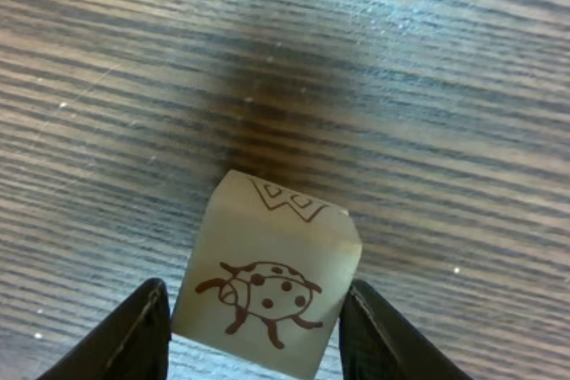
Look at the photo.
Q1. Do you know how far the fingertips are from the block at (275, 258)? Give it in centimeters. Digits only.
A1. 1.4

